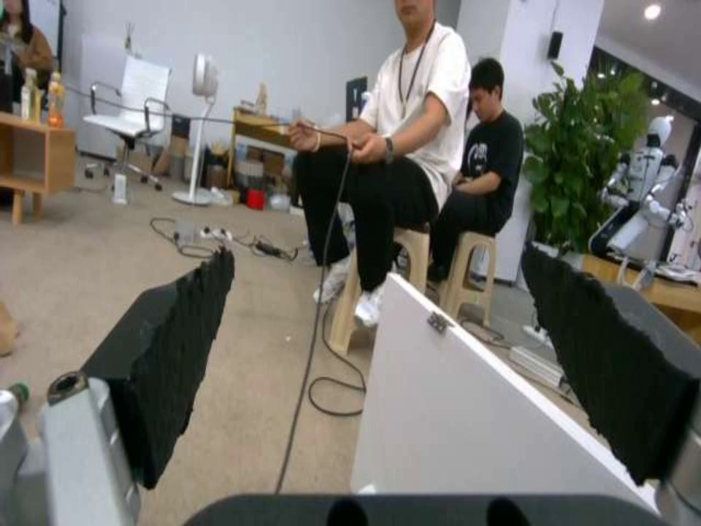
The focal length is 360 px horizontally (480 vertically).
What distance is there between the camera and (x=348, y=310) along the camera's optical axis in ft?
4.565

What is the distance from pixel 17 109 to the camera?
183.7 cm

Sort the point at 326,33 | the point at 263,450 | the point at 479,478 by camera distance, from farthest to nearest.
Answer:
the point at 326,33
the point at 263,450
the point at 479,478

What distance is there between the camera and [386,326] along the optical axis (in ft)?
2.339

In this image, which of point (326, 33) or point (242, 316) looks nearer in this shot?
point (242, 316)

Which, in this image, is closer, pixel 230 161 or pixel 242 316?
pixel 242 316

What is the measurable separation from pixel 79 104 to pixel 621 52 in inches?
295.61

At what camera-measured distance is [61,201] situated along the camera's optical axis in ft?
7.374

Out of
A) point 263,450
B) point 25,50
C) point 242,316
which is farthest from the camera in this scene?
point 25,50

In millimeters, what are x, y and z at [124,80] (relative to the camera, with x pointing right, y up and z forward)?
(-2172, 1265, 3322)

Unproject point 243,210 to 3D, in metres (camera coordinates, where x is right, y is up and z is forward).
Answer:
(-1.071, 0.357, 3.422)

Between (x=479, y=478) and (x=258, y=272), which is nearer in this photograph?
(x=479, y=478)

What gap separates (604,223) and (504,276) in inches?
37.19

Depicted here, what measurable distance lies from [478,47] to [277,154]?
2546 millimetres

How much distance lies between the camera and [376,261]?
124.9 cm

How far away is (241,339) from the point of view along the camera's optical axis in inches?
51.66

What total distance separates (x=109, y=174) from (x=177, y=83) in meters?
1.442

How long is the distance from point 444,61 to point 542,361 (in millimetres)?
1205

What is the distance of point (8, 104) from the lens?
182.9 cm

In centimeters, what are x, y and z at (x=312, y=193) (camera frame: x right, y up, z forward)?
(-17.4, 21.0, 149.1)

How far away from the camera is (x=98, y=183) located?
2930mm

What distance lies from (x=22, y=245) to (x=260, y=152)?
3.086 m

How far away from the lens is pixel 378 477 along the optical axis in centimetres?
67.8
